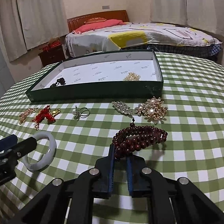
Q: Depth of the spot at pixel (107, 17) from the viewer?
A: 206.6 cm
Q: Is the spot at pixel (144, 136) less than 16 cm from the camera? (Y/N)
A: Y
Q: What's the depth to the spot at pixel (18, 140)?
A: 18.5 cm
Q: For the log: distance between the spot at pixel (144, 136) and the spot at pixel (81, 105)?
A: 15.1 cm
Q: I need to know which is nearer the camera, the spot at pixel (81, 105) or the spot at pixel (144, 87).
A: The spot at pixel (144, 87)
